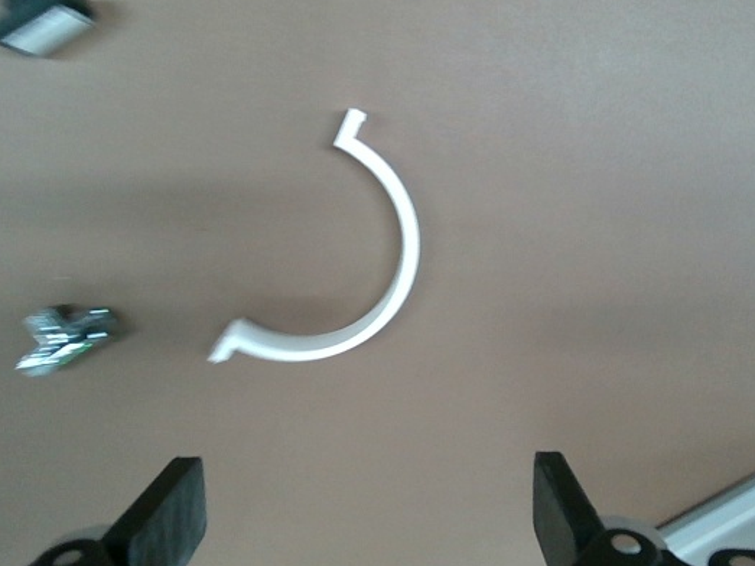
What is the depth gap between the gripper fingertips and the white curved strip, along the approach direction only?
22.0 centimetres

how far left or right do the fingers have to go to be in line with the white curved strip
10.0 centimetres left

